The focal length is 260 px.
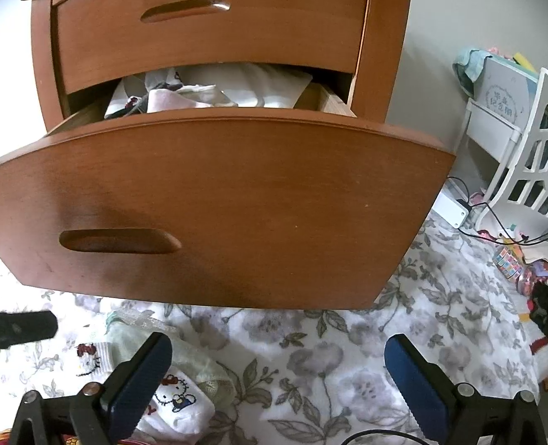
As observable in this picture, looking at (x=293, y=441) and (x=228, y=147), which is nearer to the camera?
(x=228, y=147)

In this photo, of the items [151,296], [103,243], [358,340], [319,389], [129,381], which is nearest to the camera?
[129,381]

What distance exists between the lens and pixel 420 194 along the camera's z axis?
0.389 ft

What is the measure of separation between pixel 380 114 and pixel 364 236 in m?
0.209

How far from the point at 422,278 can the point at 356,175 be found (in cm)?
35.2

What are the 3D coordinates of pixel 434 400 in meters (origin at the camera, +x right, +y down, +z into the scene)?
(0.053, 0.055, 0.056)

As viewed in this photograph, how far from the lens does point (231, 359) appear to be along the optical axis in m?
0.265

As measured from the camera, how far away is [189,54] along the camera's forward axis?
23.1cm

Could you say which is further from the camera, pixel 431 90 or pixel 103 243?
pixel 431 90

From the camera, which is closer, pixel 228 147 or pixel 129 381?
pixel 129 381

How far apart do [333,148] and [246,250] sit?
0.076 metres

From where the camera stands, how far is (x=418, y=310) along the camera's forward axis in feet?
1.072

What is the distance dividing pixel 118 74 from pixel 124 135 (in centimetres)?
23.4

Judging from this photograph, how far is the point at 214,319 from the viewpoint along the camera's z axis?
0.303 m

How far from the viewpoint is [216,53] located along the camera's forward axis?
0.234m

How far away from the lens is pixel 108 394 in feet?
0.177

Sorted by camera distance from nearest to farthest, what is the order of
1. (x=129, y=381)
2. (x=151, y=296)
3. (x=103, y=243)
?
(x=129, y=381) < (x=103, y=243) < (x=151, y=296)

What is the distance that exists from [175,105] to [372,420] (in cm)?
37.7

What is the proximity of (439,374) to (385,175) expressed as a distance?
3.54 inches

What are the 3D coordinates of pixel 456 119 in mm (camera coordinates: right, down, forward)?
(543, -338, 588)

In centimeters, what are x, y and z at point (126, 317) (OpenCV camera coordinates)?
(-14.7, 8.9, 21.0)

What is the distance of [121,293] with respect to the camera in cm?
18.0

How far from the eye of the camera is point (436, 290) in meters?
0.356
